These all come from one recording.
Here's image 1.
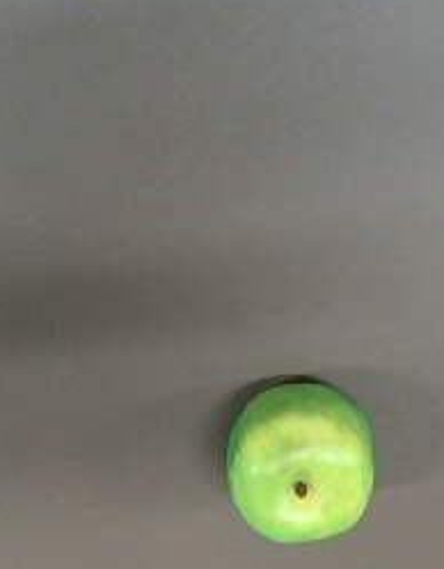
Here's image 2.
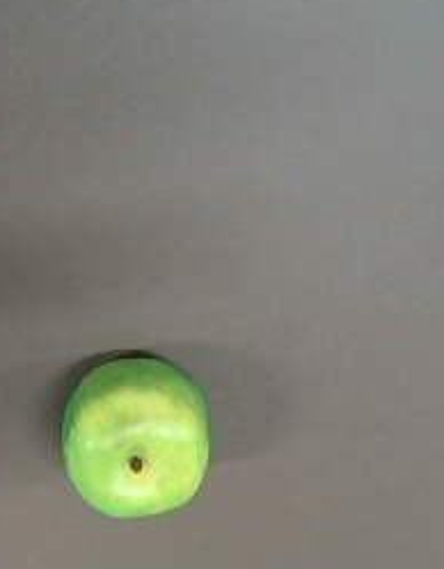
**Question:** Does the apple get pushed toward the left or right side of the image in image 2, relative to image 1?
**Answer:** left

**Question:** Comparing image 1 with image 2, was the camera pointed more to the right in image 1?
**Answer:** no

